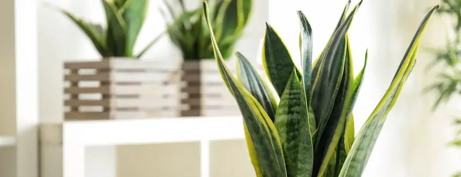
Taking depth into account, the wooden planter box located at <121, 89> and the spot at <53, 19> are twenty-seven centimetres apart.
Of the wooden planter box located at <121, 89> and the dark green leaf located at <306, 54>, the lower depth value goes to the dark green leaf.
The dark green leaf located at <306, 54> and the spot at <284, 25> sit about eighty centimetres from each other.
